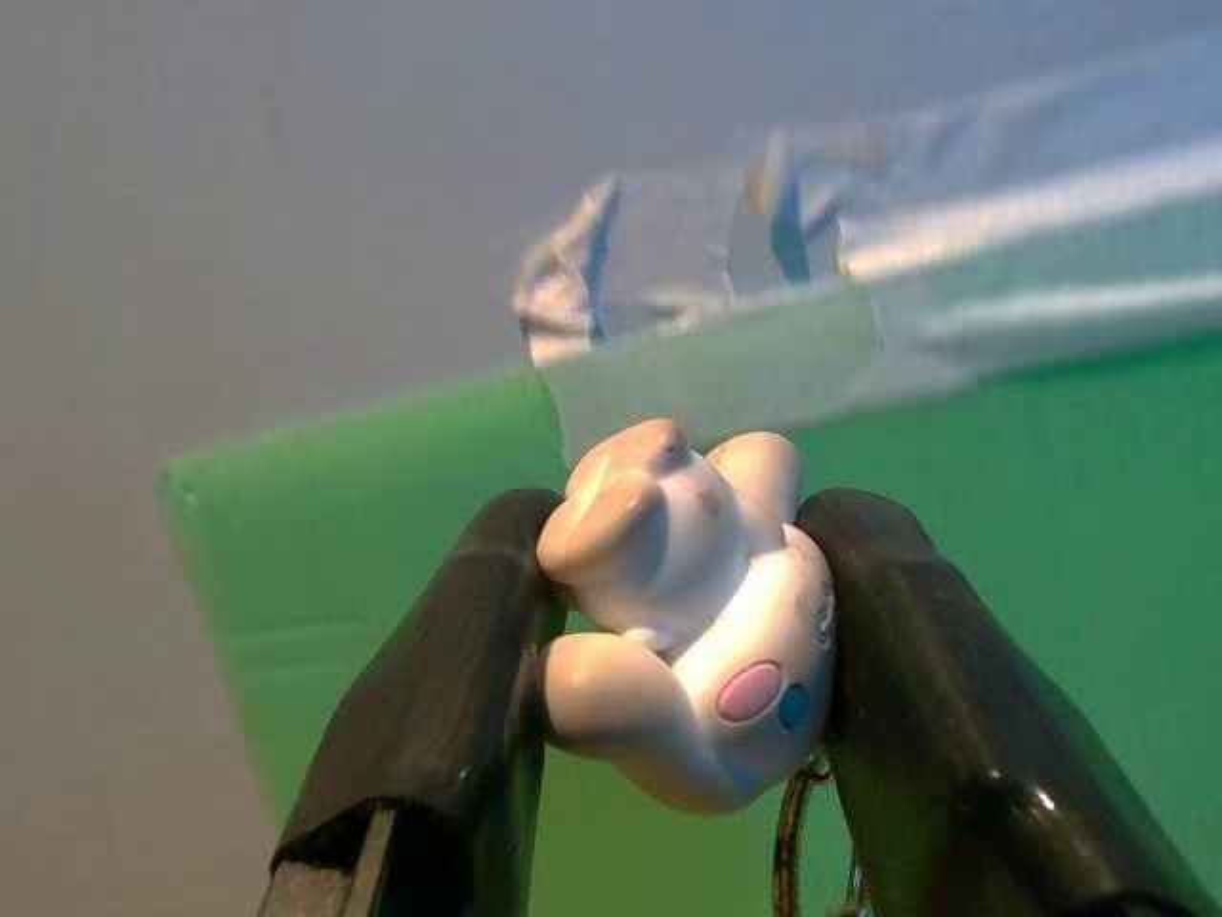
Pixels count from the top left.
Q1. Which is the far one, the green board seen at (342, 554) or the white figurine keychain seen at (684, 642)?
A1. The more distant is the green board.

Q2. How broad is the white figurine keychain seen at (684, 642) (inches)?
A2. Just about 1.0 inches.

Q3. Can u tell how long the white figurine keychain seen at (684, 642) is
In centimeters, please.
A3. Best guess, 3.8 centimeters.

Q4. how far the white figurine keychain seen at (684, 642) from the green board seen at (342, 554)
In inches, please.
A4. Just about 3.9 inches.

